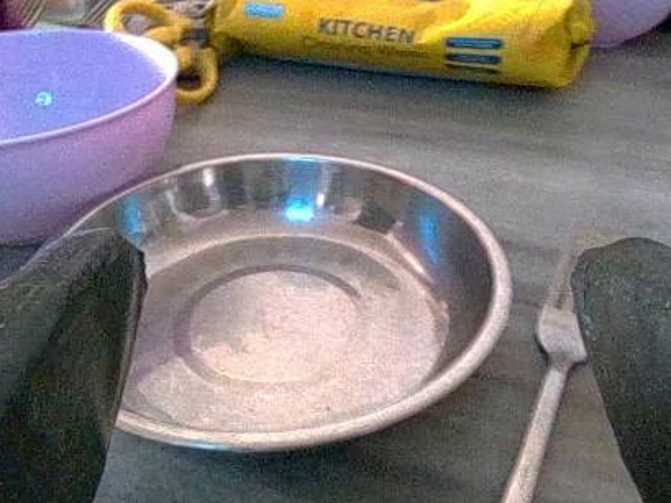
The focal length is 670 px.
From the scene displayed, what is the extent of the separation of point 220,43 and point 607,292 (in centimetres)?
42.9

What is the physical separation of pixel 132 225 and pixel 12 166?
0.049 metres

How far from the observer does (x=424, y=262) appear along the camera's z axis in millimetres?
259

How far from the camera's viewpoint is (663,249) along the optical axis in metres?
0.088

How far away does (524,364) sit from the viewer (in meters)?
0.228

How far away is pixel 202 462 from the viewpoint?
0.197 meters

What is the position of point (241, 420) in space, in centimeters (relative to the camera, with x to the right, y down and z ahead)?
(-2.9, 5.3, 20.9)

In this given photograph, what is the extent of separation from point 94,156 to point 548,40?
11.05 inches

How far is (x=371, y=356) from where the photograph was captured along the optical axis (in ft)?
0.756

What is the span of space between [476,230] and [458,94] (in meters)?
0.226

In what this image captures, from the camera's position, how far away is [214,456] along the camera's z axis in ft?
0.653

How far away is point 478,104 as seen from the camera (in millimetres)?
431

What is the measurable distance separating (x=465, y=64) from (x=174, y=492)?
322 millimetres

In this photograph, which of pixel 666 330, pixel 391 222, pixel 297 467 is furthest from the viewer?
pixel 391 222

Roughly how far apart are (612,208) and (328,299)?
15.2 cm

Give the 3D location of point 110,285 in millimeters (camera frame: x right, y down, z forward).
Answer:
(-29, 4, 84)

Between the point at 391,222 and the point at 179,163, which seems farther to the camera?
the point at 179,163

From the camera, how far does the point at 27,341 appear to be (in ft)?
0.218

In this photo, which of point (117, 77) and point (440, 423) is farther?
point (117, 77)

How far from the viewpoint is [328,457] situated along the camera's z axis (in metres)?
0.198

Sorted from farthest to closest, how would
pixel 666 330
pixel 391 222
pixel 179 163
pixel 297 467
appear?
pixel 179 163 → pixel 391 222 → pixel 297 467 → pixel 666 330

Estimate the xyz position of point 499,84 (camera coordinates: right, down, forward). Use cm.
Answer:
(11.3, -11.6, 45.8)

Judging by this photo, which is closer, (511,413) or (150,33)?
(511,413)
